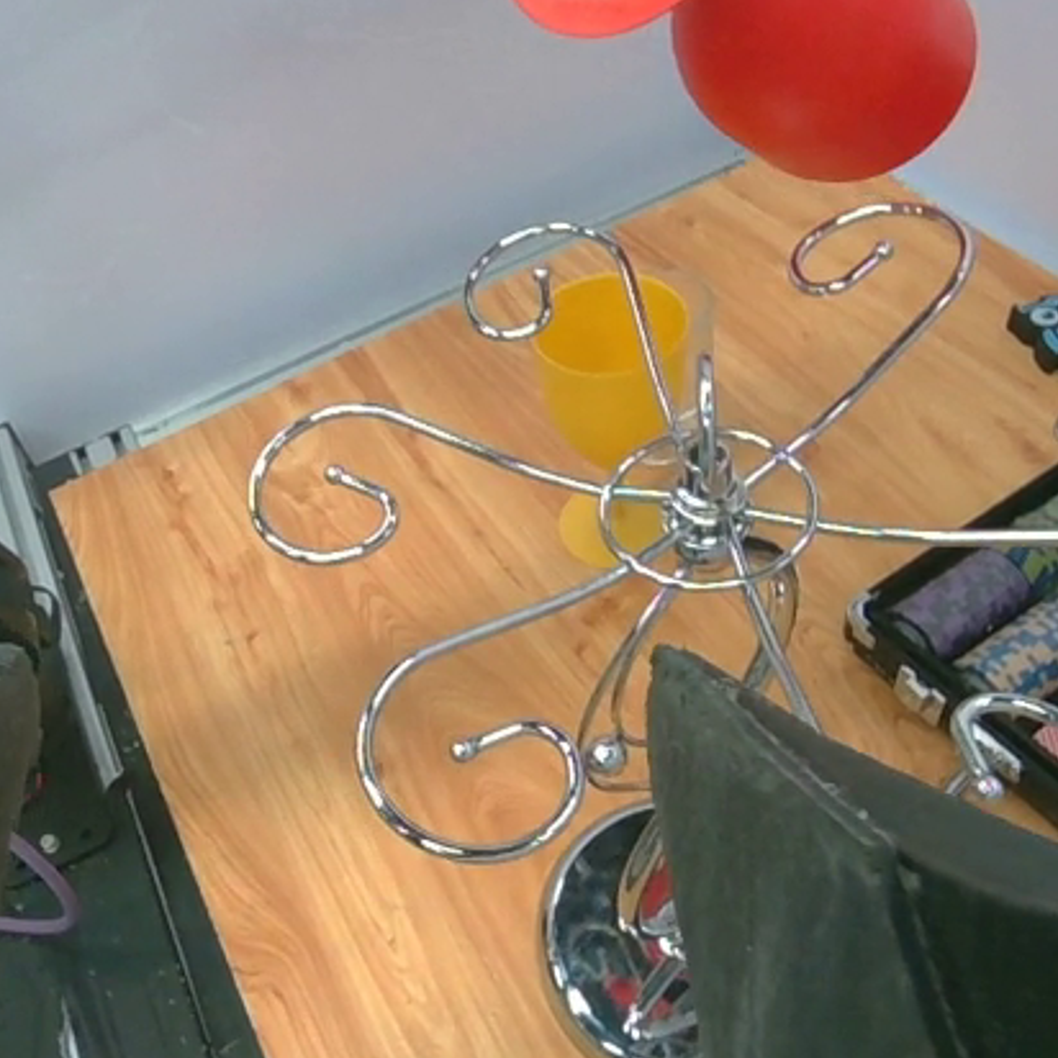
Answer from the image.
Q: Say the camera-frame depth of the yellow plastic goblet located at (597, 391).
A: ~578 mm
